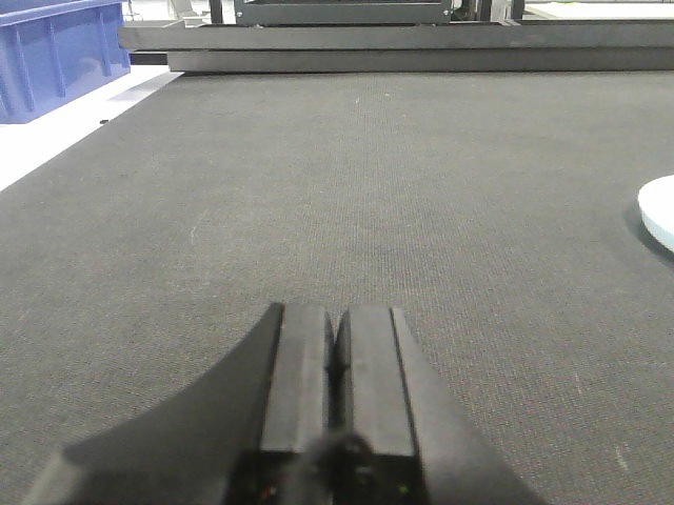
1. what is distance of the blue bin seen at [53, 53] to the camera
Around 85.3 cm.
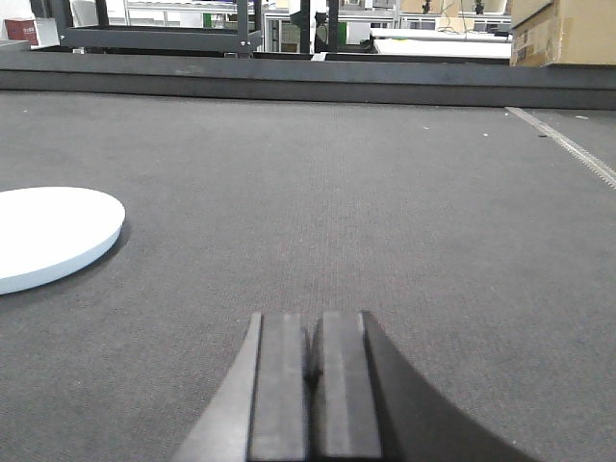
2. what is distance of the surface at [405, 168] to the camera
Around 65.2 cm.
